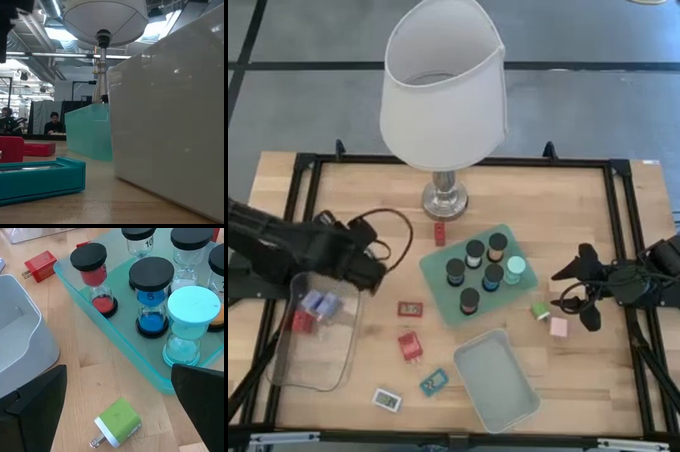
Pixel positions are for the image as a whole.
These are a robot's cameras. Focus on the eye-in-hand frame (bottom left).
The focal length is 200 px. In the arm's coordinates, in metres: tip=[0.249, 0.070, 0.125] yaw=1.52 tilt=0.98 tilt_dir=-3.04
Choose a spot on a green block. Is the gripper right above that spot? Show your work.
Green block: pixel (117, 422)
Spot straight below the gripper: (138, 421)
Error right in the picture ~ -0.020 m
Error up in the picture ~ -0.001 m
Picture right, in the arm's axes = (cos(yaw), sin(yaw)) = (cos(1.52), sin(1.52)) = (0.051, 0.999)
Picture up, in the arm's axes = (-sin(yaw), cos(yaw)) = (-0.999, 0.051)
Move = error right * picture right + error up * picture up = -0.020 * (0.051, 0.999) + (-0.001) * (-0.999, 0.051) = (0.000, -0.020) m
Target = tip + move = (0.249, 0.070) + (0.000, -0.020) = (0.249, 0.050) m
Distance to move = sqrt(0.000**2 + (-0.020)**2) = 0.02000 m
Lined up (within 0.02 m)? 0.02000 >= 0.02, so no
